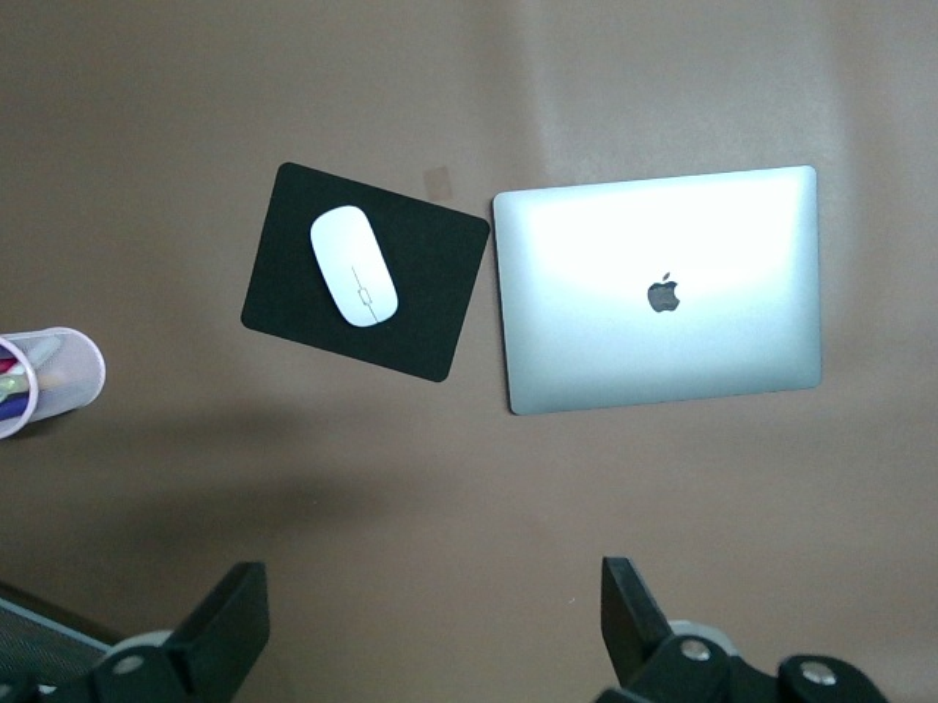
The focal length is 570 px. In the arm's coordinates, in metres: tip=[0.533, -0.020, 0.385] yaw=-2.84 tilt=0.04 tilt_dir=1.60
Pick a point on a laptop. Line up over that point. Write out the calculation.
Laptop: pixel (663, 289)
Spot straight below the gripper: (467, 370)
Offset right in the image: about 0.186 m
Offset up in the image: about 0.075 m
Image right, in the arm's axes = (cos(yaw), sin(yaw)) = (cos(-2.84), sin(-2.84)) = (-0.955, -0.297)
Image up, in the arm's axes = (-sin(yaw), cos(yaw)) = (0.297, -0.955)
Move = offset right * image right + offset up * image up = 0.186 * (-0.955, -0.297) + 0.075 * (0.297, -0.955) = (-0.155, -0.127) m
Target = tip + move = (0.533, -0.020) + (-0.155, -0.127) = (0.378, -0.147) m
Length of the move = sqrt((-0.155)^2 + (-0.127)^2) = 0.200 m
Lined up already (within 0.02 m)? 0.200 >= 0.02, so no
